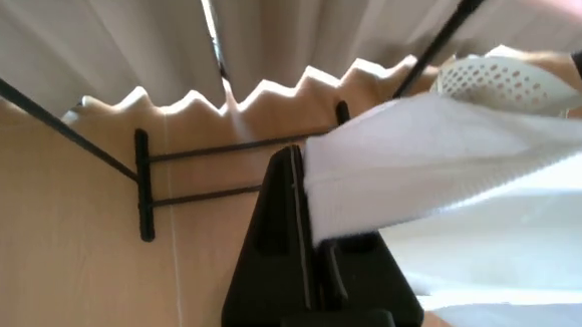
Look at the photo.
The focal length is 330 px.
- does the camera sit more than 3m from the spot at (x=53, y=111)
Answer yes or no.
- no
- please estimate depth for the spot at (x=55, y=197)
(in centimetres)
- 108.8cm.
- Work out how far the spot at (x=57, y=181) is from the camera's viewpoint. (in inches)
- About 43.5in from the camera.
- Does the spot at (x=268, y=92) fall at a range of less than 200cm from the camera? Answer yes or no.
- yes
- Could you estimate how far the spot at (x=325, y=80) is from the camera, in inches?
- 48.8in.
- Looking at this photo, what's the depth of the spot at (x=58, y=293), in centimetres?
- Looks like 99.3cm.
